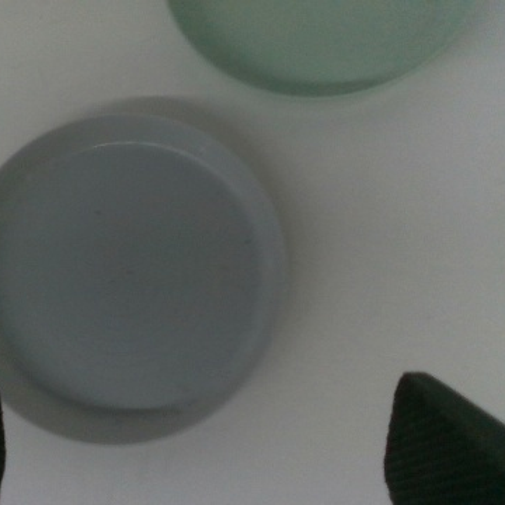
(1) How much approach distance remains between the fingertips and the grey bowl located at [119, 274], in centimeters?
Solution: 23.2 cm
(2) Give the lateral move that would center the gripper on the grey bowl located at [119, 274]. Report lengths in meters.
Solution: 0.031 m to the left
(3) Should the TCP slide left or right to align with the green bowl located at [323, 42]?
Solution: right
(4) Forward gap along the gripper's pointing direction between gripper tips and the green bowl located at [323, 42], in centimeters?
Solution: 29.5 cm
